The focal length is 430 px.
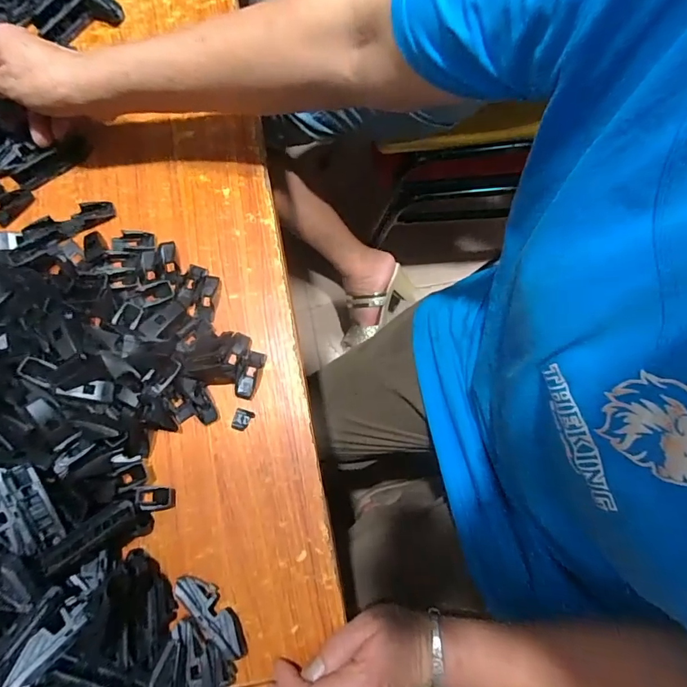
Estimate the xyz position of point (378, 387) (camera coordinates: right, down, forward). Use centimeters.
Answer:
(4.3, 5.5, 54.0)

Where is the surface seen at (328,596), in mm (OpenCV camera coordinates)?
(-12, 200, 343)

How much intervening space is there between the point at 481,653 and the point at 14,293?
48.2 cm

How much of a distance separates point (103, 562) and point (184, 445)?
101 millimetres

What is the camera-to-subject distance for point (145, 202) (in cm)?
42.5

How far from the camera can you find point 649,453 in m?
0.234

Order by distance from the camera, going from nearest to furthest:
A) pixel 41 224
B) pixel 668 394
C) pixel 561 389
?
pixel 668 394, pixel 561 389, pixel 41 224

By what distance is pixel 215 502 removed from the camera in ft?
1.198

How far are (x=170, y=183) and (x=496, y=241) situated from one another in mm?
816

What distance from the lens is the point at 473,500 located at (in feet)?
1.507

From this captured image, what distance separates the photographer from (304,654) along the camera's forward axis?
33.5 cm

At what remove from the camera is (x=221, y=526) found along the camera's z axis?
1.183 feet

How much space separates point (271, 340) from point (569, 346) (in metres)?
0.242

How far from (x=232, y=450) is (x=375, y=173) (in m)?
0.923

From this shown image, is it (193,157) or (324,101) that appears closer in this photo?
(324,101)

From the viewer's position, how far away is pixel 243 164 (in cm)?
43.1

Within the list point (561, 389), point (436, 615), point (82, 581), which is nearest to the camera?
point (561, 389)

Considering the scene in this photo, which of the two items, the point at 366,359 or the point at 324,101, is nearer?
the point at 324,101

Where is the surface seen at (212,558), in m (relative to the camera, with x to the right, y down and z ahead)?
(-0.107, 0.176, 0.355)

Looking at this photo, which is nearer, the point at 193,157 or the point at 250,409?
the point at 250,409

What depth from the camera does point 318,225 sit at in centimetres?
87.0

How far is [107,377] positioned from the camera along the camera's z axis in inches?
14.12

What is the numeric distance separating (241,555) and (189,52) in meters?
0.398
